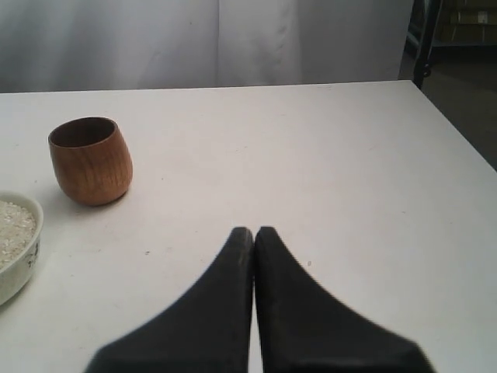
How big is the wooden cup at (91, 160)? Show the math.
Actual size ~ 9.8 cm
Opposite edges: (81, 118), (102, 204)
Size in pixels = sqrt((102 - 81)**2 + (204 - 118)**2) = 89 px
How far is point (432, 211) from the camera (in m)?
0.41
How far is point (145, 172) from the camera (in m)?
0.47
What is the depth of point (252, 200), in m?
0.42
